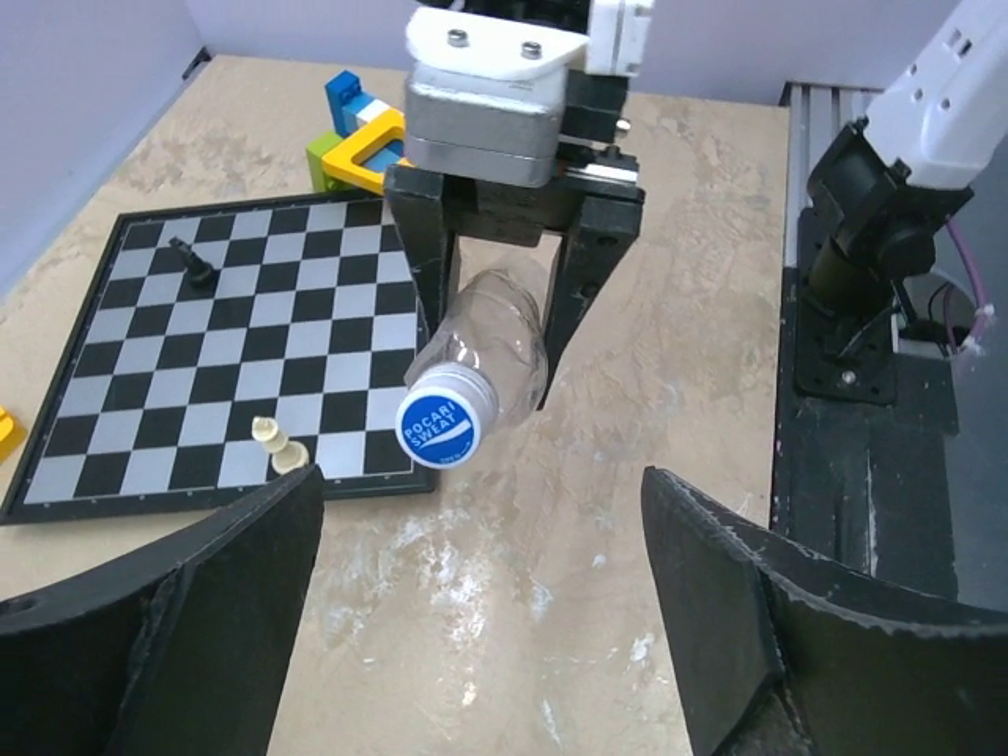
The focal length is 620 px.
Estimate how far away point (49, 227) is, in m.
0.632
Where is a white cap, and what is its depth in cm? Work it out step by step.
Position in the image: (446, 413)
Opposite edges: (414, 460), (476, 371)
Size in the image = sqrt((476 - 414)^2 + (460 - 371)^2) = 108 px
Actual size ≈ 3.8 cm
Distance = focal length * actual size / size in the image = 620 * 3.8 / 108 = 21.8 cm
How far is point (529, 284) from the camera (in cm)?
29.4
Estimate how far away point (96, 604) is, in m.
0.073
